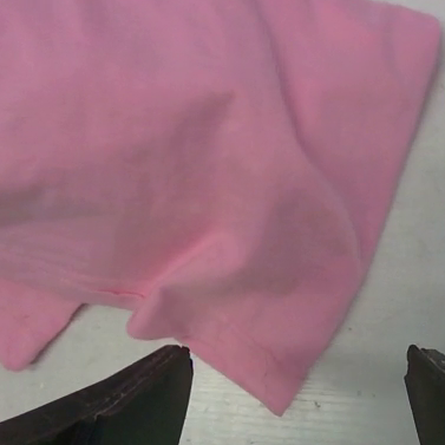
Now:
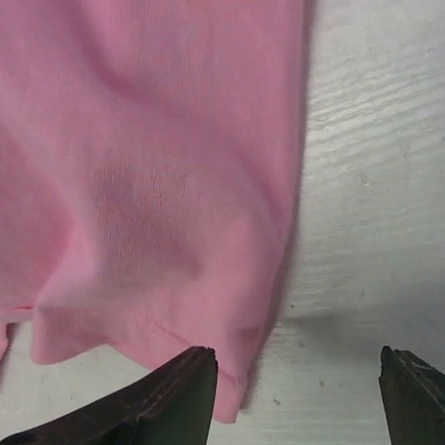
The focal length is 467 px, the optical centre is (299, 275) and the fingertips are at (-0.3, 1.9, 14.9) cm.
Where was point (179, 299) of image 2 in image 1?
[264, 308]
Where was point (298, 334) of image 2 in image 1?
[349, 353]
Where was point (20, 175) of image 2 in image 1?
[204, 186]
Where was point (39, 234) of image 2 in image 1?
[183, 232]
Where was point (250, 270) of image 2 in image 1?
[334, 295]
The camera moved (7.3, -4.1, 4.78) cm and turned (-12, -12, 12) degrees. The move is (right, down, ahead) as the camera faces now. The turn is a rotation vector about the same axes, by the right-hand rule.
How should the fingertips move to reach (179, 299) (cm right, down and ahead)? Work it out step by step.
Match in image 1: (264, 308)
Lens distortion: small
Without the rotation = (264, 308) rotated by (12, 12, -12) degrees = (359, 206)
Disparity in x = 359 - 179 = 180 px
Pixels from centre = 359 - 299 = 60 px
Depth = (focal length * move right - pixels from centre * move ahead) / disparity = (467 * 7.3 - 60 * 4.78) / 180 = (3409.1 - 286.8) / 180 = 3122.3 / 180 = 17.3 cm
Right of the camera = (x - centre x) * depth / focal length = (179 - 299) * 17.3 / 467 = -4.4 cm
Down from the camera = (y - centre y) * depth / focal length = (299 - 275) * 17.3 / 467 = 0.9 cm
Offset = (right, down, depth) - fingertips = (-4.4, 0.9, 17.3) - (-0.3, 1.9, 14.9) = (-4.1, -1.0, 2.4) cm
Between the fingers? no
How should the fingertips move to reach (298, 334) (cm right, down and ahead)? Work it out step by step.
Match in image 1: (349, 353)
Lens distortion: small
Without the rotation = (349, 353) rotated by (12, 12, -12) degrees = (456, 233)
Disparity in x = 456 - 298 = 158 px
Pixels from centre = 456 - 299 = 157 px
Depth = (focal length * move right - pixels from centre * move ahead) / disparity = (467 * 7.3 - 157 * 4.78) / 158 = (3409.1 - 750.46) / 158 = 2658.64 / 158 = 16.8 cm
Right of the camera = (x - centre x) * depth / focal length = (298 - 299) * 16.8 / 467 = 0.0 cm
Down from the camera = (y - centre y) * depth / focal length = (334 - 275) * 16.8 / 467 = 2.1 cm
Offset = (right, down, depth) - fingertips = (0.0, 2.1, 16.8) - (-0.3, 1.9, 14.9) = (0.3, 0.2, 1.9) cm
Between the fingers? maybe
